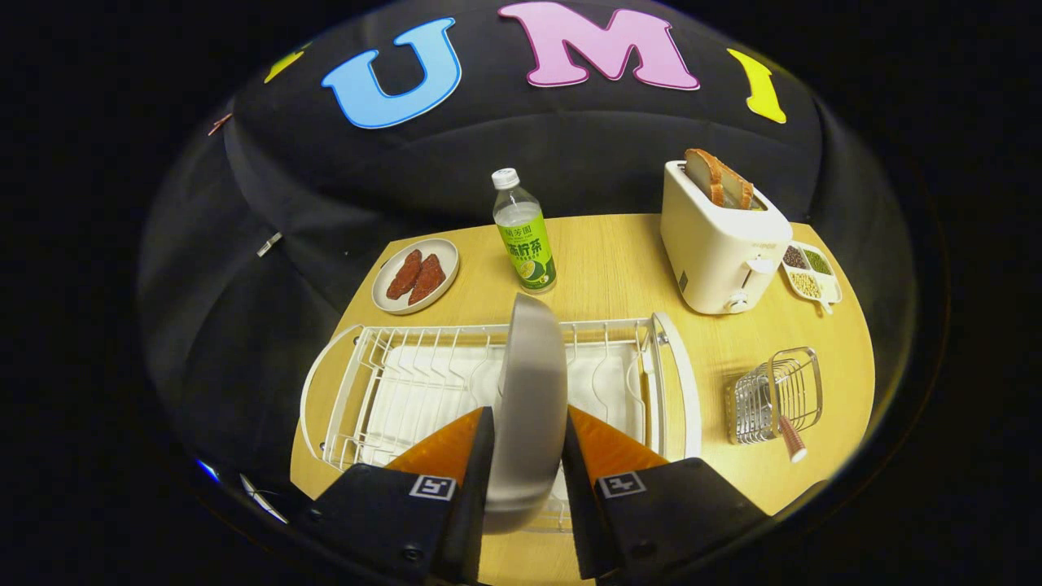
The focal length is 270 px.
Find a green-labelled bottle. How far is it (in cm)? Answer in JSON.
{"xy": [525, 236], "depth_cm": 30.7}
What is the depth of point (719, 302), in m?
0.28
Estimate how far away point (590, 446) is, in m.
0.10
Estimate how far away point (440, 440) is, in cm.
10.1
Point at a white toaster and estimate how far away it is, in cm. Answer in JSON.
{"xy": [720, 244], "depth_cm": 21.6}
